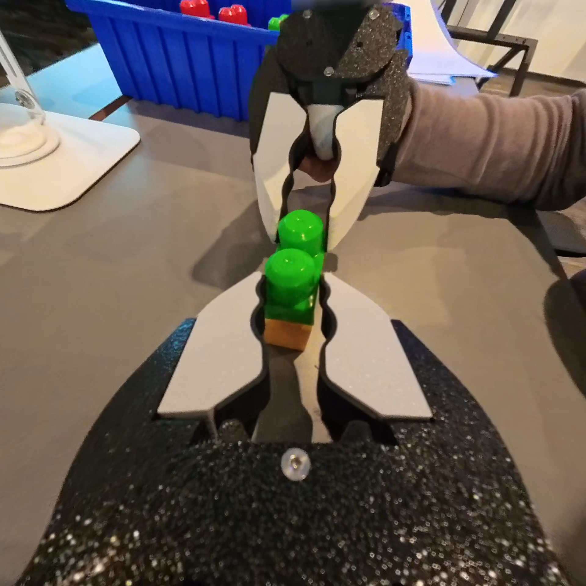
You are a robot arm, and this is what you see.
Prompt: Determine whether the green block @ (293, 282) is located at a distance greater than 28 cm from the camera. Return a boolean.
Response: false

Prompt: As seen in the photo, which lies farther from the camera: pixel (427, 398) or pixel (110, 110)?
Response: pixel (110, 110)

Prompt: What's the camera's distance to pixel (167, 406)?
Response: 6.4 cm

Prompt: Quick one: depth of pixel (223, 32)?
Response: 28.1 cm

Prompt: Which is nearer in depth, pixel (491, 59) or pixel (493, 259)?
Response: pixel (493, 259)

Prompt: Say whether pixel (190, 171) is located less than 20 cm from the camera that shot this. Return a boolean.
Response: false

